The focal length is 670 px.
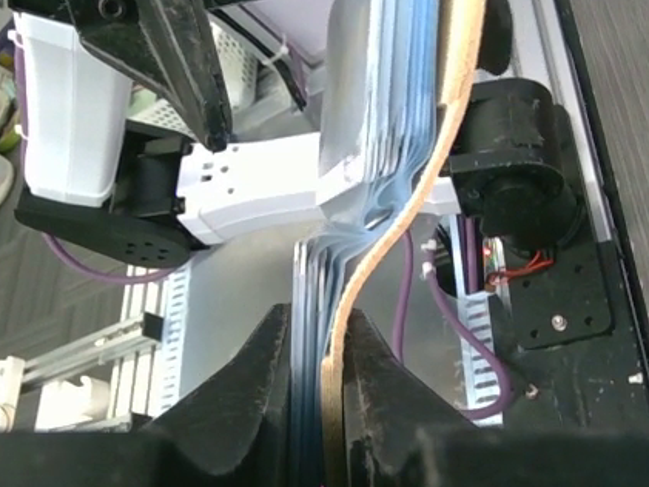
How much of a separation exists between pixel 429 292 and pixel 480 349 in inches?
3.09

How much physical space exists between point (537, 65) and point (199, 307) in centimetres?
43.2

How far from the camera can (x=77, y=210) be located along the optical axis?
1.455ft

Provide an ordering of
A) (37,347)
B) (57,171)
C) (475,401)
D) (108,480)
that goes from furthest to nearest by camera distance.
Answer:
(37,347) > (475,401) > (57,171) > (108,480)

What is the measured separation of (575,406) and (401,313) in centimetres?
16.6

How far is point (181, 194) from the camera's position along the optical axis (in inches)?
18.38

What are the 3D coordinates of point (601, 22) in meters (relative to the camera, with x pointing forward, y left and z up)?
(0.558, -0.235, 0.187)

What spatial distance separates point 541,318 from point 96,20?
39.6cm

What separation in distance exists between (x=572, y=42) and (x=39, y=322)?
2554mm

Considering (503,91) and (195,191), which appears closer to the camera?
(503,91)

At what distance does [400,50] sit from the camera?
3.90 inches

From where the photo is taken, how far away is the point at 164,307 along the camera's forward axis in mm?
790

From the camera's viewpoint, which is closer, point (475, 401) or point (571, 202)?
point (571, 202)

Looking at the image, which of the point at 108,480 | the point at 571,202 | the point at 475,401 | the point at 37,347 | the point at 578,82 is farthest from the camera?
the point at 37,347

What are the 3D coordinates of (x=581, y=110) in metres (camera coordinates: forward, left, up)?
(0.547, -0.213, 0.110)

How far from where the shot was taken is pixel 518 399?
0.478 metres

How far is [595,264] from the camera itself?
472 mm

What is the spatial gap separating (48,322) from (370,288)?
7.676ft

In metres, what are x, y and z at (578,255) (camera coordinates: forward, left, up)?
(0.483, -0.185, -0.008)

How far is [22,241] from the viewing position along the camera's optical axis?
10.105ft

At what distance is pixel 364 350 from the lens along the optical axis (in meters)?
0.111

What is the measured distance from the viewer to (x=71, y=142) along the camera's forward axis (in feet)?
1.289

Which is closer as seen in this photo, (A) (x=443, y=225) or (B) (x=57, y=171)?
(B) (x=57, y=171)
